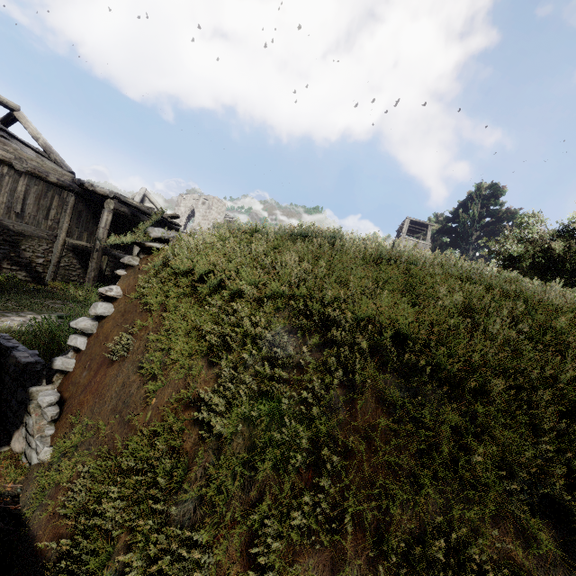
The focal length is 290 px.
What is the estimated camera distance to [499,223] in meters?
31.3

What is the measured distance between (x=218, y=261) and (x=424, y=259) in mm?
2201

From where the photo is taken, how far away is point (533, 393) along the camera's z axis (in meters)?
1.81

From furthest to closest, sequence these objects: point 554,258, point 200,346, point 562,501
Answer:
point 554,258 > point 200,346 > point 562,501

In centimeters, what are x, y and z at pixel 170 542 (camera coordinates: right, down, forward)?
(-68, 147, 166)

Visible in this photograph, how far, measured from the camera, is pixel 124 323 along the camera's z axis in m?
3.62

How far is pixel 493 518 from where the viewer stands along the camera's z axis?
1506 millimetres

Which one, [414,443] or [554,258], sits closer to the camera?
[414,443]

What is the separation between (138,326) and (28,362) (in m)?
1.55

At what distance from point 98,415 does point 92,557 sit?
52.3 inches

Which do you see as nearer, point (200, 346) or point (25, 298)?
point (200, 346)

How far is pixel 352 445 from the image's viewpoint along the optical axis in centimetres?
186

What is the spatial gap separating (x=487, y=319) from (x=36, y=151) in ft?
58.4

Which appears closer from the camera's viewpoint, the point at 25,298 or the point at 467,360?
the point at 467,360

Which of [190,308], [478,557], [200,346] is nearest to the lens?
[478,557]

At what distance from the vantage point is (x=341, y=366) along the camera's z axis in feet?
7.13

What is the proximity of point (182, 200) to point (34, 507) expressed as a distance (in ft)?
113

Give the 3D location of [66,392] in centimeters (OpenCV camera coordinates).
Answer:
(-286, 135, 372)

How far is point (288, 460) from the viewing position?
6.11 ft

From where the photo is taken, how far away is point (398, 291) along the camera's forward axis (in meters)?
2.61

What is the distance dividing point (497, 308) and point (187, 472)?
9.00ft

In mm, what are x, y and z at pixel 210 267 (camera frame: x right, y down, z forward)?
(-880, -229, 3254)

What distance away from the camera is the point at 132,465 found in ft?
6.64
